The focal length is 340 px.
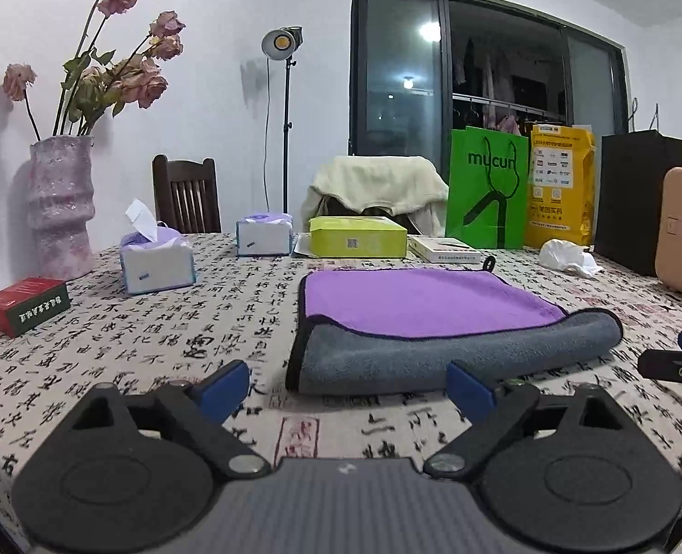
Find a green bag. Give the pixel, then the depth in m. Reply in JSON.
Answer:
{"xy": [486, 189], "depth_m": 0.676}

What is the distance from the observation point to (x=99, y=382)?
0.205 meters

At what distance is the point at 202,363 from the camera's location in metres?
0.246

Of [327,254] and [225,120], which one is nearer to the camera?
[327,254]

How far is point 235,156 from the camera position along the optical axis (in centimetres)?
159.2

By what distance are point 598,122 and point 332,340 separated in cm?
294.2

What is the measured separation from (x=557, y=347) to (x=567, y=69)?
2.764 metres

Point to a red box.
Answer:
(26, 305)

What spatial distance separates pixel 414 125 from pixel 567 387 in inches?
85.24

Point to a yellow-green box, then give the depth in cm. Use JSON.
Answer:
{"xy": [357, 243], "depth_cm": 58.2}

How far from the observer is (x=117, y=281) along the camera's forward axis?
17.36 inches

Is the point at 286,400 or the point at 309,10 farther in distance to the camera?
the point at 309,10

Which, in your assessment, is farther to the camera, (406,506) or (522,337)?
(522,337)

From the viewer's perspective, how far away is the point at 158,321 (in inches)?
12.39

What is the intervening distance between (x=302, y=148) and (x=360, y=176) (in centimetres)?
65.4

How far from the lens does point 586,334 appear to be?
231mm

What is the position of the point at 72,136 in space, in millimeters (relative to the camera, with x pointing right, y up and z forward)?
(-426, 221, 386)

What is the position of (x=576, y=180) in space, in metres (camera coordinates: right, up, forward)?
(0.535, 0.222, 0.629)

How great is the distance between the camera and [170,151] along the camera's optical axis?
3.151 feet

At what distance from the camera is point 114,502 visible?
0.039 m

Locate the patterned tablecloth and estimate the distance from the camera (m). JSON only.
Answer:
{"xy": [176, 341], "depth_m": 0.276}
